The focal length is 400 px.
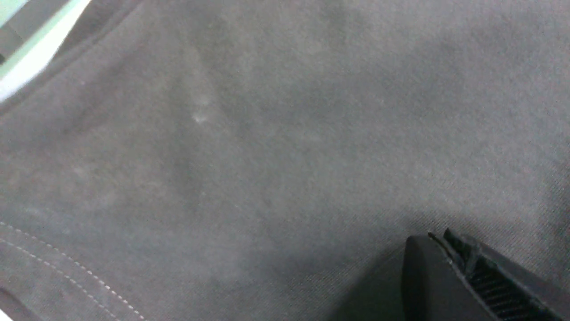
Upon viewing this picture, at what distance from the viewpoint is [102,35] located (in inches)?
5.81

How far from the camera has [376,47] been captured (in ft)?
0.487

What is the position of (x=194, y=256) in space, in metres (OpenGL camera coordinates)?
(-0.034, -0.033, -0.147)

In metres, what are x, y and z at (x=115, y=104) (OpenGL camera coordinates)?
(-0.063, 0.023, -0.148)

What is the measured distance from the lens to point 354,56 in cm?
14.8

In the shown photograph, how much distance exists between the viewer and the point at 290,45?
14.9 centimetres

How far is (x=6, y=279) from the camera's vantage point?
5.77 inches

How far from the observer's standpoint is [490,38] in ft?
0.484

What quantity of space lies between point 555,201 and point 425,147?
45 millimetres

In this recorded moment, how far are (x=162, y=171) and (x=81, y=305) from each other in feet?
0.184

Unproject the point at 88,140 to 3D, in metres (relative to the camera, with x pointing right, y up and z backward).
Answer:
(-0.073, 0.009, -0.148)

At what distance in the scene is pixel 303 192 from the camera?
144mm

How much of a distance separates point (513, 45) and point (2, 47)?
0.607 feet

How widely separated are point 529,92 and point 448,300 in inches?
3.78

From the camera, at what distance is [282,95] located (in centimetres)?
14.9

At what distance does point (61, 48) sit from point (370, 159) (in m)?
0.120

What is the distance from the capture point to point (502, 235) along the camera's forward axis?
5.23 inches

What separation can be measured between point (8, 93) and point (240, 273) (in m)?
0.107
